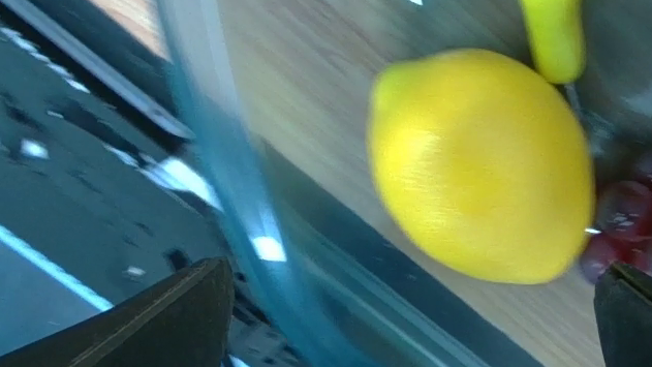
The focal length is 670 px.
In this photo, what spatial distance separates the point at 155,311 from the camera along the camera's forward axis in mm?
113

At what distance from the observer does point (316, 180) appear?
0.29 m

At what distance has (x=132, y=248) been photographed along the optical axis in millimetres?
353

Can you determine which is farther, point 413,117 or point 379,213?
point 379,213

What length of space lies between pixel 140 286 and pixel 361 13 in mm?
201

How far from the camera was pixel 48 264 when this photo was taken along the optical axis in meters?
0.39

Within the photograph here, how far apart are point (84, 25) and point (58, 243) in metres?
0.13

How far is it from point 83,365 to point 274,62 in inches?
7.55

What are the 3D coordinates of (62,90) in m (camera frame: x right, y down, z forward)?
(-0.116, -0.042, 0.316)

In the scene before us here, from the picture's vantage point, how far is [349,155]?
281 millimetres

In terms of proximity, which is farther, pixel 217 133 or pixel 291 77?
pixel 291 77

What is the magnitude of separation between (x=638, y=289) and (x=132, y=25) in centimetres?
23.2

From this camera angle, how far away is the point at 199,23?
17.8 cm

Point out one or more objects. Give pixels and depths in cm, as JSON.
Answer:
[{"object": "lemon", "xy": [480, 166], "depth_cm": 19.3}]

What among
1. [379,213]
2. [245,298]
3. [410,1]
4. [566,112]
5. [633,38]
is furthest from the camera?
[245,298]

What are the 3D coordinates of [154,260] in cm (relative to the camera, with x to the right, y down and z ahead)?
(-8.6, 3.9, 35.2)

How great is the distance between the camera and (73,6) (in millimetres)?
292

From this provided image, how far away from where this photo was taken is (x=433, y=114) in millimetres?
199
